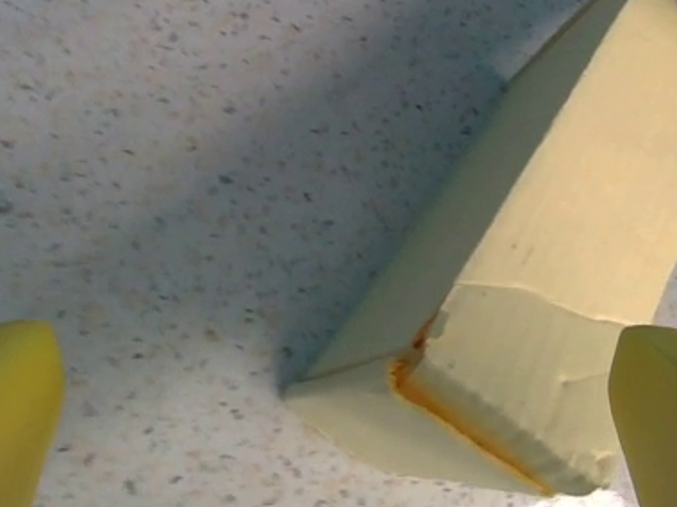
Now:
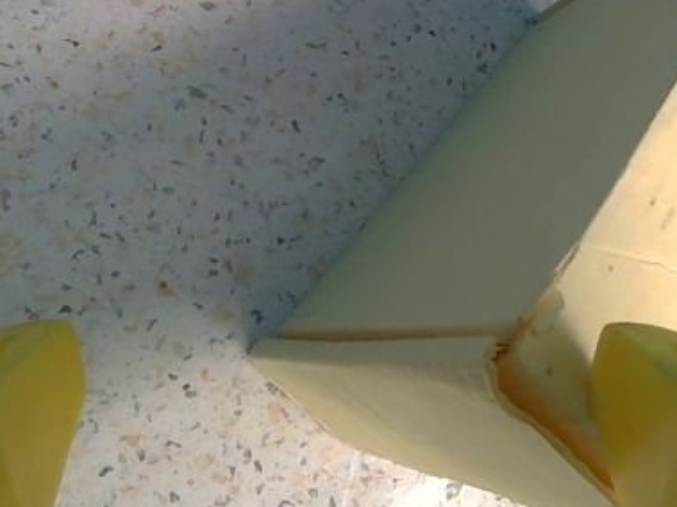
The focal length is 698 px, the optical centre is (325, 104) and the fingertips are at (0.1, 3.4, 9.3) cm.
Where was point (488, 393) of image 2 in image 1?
[394, 396]
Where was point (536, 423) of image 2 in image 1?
[427, 410]
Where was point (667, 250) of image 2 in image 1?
[528, 279]
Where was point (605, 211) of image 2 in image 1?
[475, 256]
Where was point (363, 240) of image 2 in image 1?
[367, 283]
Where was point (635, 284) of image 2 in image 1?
[503, 306]
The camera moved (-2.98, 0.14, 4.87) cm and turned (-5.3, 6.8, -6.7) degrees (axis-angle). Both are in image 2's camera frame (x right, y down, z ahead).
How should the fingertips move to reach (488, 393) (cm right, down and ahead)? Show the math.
Same point in image 1: (394, 396)
Lens distortion: small
With the camera's turn undone = (394, 396) rotated by (5.3, -6.8, 6.7) degrees = (281, 323)
Parallax in x = 281 - 488 = -207 px
Pixels from centre = 281 - 325 = -44 px
Depth = (focal length * move right - pixels from centre * move ahead) / parallax = (698 * (-2.98) - (-44) * 4.87) / (-207) = (-2080.04 - (-214.28)) / (-207) = -1865.76 / (-207) = 9.0 cm
Right of the camera = (x - centre x) * depth / focal length = (488 - 325) * 9.0 / 698 = 2.1 cm
Down from the camera = (y - centre y) * depth / focal length = (393 - 104) * 9.0 / 698 = 3.7 cm
Offset = (right, down, depth) - fingertips = (2.1, 3.7, 9.0) - (0.1, 3.4, 9.3) = (2.0, 0.3, -0.3) cm
Between the fingers? maybe
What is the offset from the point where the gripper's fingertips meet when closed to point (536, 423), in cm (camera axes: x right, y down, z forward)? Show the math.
Same point in image 1: (427, 410)
Lens distortion: small
With the camera's turn undone = (427, 410) rotated by (5.3, -6.8, 6.7) degrees = (310, 339)
Parallax in x = 310 - 536 = -226 px
Pixels from centre = 310 - 325 = -15 px
Depth = (focal length * move right - pixels from centre * move ahead) / parallax = (698 * (-2.98) - (-15) * 4.87) / (-226) = (-2080.04 - (-73.05)) / (-226) = -2006.99 / (-226) = 8.9 cm
Right of the camera = (x - centre x) * depth / focal length = (536 - 325) * 8.9 / 698 = 2.7 cm
Down from the camera = (y - centre y) * depth / focal length = (423 - 104) * 8.9 / 698 = 4.1 cm
Offset = (right, down, depth) - fingertips = (2.7, 4.1, 8.9) - (0.1, 3.4, 9.3) = (2.6, 0.7, -0.4) cm
Between the fingers? maybe
